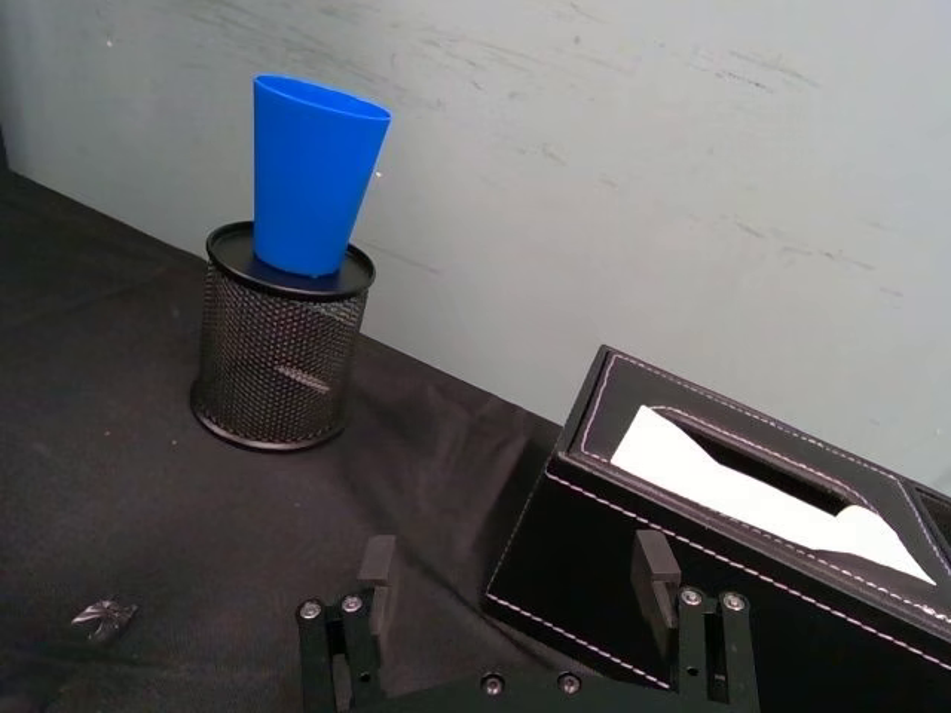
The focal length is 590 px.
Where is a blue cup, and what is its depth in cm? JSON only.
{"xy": [318, 134], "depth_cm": 24.7}
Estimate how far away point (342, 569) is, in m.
0.26
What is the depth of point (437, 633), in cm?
25.1
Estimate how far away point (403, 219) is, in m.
0.73
